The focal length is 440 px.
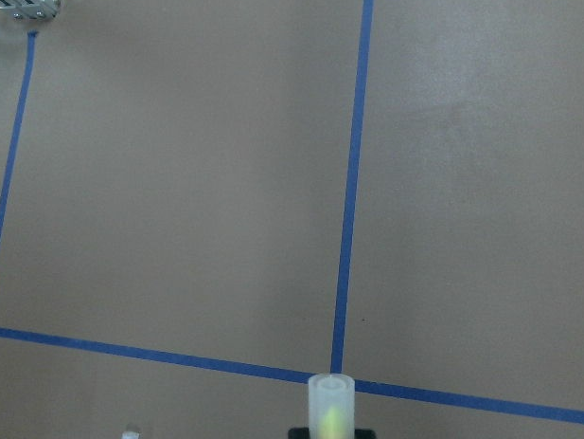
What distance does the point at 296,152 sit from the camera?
0.43 metres

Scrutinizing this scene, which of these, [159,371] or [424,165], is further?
[159,371]

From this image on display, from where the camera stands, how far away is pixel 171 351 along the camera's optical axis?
430 millimetres

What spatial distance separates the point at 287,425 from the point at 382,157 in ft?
0.85

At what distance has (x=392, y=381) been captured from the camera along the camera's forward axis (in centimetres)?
38.0

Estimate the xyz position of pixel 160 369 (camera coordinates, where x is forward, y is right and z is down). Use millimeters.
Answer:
(429, -129, 147)

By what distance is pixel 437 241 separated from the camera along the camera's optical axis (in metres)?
0.39

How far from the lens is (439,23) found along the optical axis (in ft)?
1.38

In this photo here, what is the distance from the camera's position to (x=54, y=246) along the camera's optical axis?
479 millimetres

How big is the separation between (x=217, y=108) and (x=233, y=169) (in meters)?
0.07

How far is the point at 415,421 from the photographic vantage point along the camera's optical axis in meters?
0.37

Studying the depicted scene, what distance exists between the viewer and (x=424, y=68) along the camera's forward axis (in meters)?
0.42

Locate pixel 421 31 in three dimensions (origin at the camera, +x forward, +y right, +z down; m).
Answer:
(0.422, 0.126, -0.182)

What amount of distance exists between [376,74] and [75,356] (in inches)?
16.47

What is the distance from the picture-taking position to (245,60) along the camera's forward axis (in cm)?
46.0

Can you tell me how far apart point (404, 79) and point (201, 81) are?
212 mm

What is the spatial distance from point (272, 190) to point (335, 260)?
0.306 feet

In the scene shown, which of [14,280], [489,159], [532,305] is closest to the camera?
[532,305]

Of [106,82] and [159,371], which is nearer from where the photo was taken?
[159,371]

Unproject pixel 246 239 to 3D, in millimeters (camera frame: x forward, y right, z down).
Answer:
(430, -45, 20)

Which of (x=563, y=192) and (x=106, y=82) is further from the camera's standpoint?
(x=106, y=82)

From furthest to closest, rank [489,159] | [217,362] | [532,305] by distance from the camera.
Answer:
[217,362], [489,159], [532,305]

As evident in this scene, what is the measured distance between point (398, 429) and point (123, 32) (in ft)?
1.65
